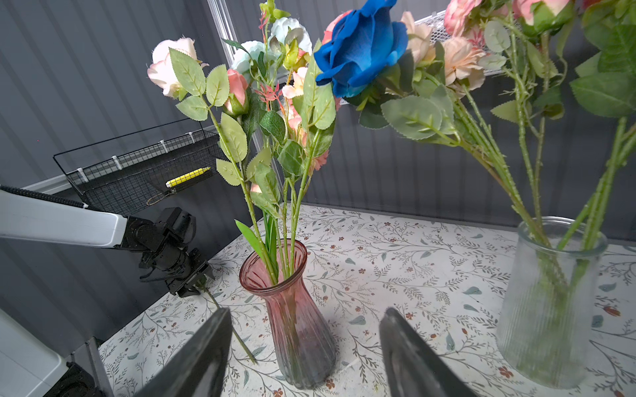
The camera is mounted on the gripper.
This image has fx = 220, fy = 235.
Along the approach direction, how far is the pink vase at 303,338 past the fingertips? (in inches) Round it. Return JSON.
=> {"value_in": 6}
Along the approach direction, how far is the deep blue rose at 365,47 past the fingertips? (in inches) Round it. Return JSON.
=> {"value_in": 5}
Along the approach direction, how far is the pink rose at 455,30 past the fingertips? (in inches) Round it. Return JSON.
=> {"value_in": 12}
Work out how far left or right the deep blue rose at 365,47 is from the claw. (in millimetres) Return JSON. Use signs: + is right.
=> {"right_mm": 46}
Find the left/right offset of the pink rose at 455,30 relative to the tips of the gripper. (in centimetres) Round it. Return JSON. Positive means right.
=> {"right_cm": 20}
